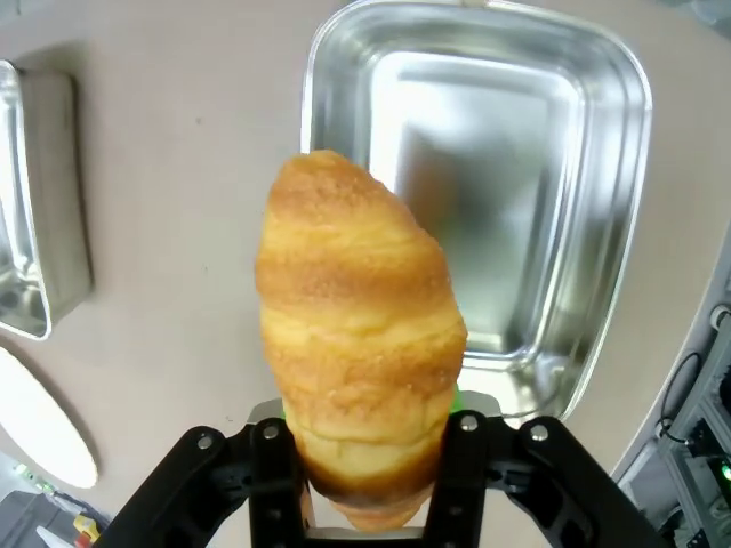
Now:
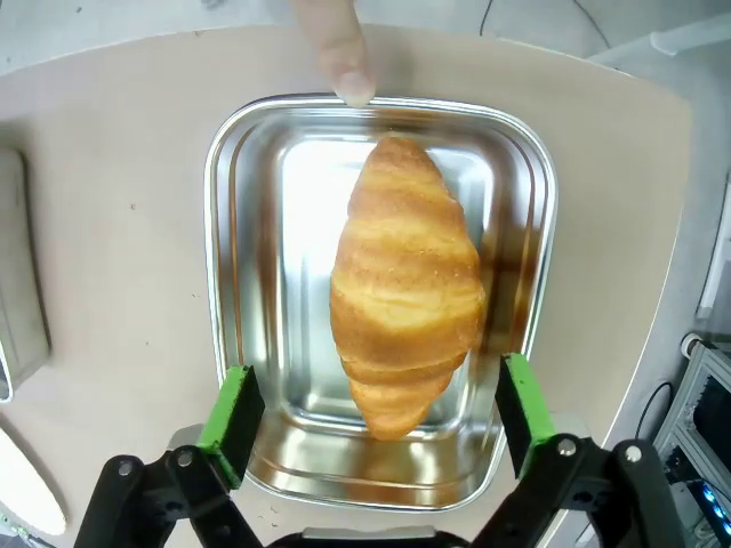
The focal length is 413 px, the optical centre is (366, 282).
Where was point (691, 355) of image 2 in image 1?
[720, 327]
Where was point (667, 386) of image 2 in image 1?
[695, 356]
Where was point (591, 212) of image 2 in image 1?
[669, 145]
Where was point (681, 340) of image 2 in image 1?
[711, 311]
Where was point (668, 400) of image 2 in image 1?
[695, 370]
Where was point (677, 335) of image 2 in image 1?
[709, 304]
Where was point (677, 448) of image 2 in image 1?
[702, 420]
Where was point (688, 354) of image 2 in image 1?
[717, 326]
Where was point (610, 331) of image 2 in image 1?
[682, 267]
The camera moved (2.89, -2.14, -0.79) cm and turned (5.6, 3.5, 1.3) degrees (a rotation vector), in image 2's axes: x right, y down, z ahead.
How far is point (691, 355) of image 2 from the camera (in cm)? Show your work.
Same point in image 1: (720, 327)
Lens distortion: too large to triangulate
Estimated depth: about 103.5 cm
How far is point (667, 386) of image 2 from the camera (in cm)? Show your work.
Same point in image 1: (695, 356)
Lens distortion: too large to triangulate
Estimated depth: about 114.6 cm
